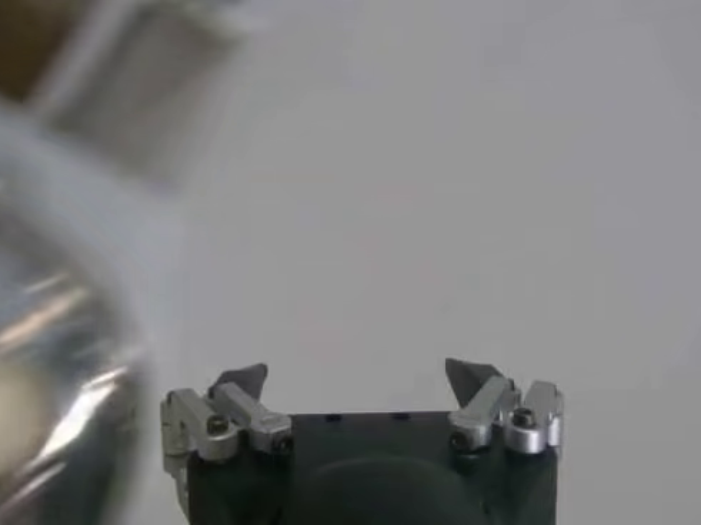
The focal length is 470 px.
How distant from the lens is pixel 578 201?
0.38 metres

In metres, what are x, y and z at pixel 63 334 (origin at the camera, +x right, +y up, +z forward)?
(-0.200, -0.050, 0.323)

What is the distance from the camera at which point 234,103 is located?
0.61 metres

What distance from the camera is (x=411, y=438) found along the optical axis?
152 mm

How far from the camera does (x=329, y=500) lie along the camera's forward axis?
125 millimetres

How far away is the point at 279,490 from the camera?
13.2cm

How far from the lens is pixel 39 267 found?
1.102ft

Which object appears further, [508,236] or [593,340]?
[508,236]

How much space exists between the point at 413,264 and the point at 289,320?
140 mm

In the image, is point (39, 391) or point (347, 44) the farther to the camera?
point (347, 44)

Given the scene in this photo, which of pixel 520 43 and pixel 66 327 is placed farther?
pixel 520 43

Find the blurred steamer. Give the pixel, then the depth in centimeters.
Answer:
(29, 287), 33.1 centimeters

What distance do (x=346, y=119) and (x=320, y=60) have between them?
105 mm

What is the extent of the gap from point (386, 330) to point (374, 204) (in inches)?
5.05

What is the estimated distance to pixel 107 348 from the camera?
318 millimetres

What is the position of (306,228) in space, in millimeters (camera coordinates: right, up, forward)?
(-47, 35, 500)

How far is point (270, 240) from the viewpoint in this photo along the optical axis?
1.677ft

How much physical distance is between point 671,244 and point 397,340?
219 millimetres
